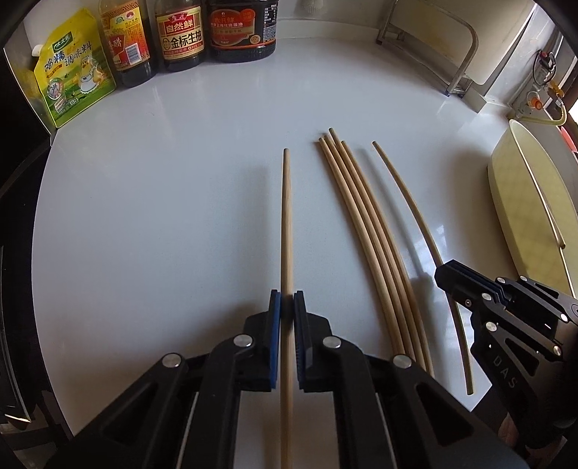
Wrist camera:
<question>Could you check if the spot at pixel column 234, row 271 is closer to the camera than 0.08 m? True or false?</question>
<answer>False</answer>
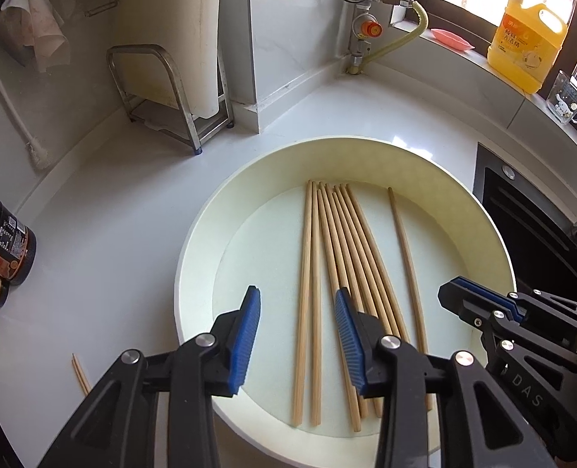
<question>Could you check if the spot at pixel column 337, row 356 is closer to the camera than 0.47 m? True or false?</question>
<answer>True</answer>
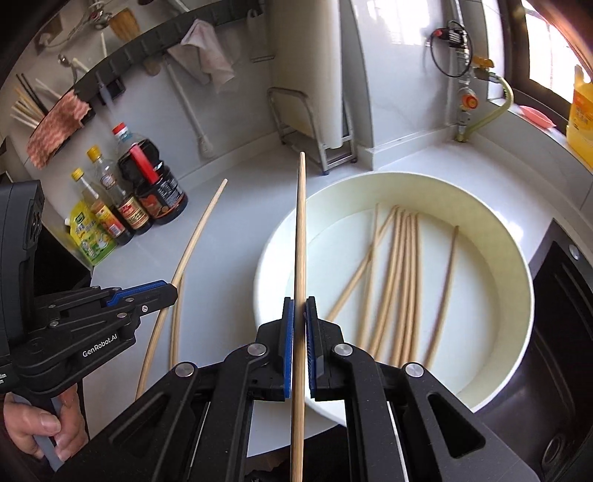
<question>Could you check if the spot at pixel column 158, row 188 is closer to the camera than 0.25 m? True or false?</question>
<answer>False</answer>
